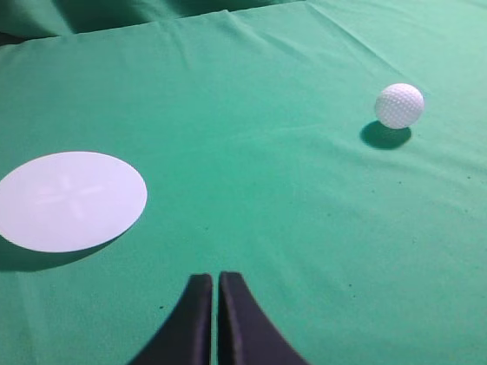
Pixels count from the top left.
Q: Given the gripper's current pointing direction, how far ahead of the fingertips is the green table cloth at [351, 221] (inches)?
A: The green table cloth at [351, 221]: 7.1in.
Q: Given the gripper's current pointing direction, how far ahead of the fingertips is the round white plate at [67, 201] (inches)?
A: The round white plate at [67, 201]: 8.2in.
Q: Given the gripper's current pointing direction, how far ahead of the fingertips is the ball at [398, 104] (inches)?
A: The ball at [398, 104]: 10.7in.
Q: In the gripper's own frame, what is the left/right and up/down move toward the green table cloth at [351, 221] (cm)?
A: To center the green table cloth at [351, 221] on the tool axis, the gripper moves 9.9cm right and 5.7cm down.
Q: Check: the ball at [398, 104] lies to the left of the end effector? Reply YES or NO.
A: NO.
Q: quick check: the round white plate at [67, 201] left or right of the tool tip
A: Looks like left.
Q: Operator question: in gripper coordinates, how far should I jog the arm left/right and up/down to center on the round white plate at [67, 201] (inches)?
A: It's 4.5in left and 2.1in down in the gripper's frame.
